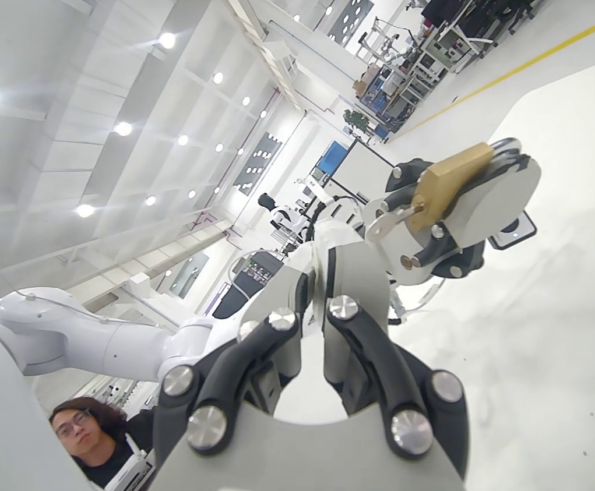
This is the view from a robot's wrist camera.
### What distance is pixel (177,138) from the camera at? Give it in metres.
Close to 5.351 m.

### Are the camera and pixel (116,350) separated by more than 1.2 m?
No

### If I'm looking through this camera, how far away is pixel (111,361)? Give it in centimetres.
47.7 cm.

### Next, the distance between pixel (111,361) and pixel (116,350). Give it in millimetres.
Around 21 mm, point to point.

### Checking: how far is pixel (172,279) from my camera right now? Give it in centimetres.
Around 673.6 cm.

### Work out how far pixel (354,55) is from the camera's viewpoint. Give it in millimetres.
Estimated at 5913 mm.

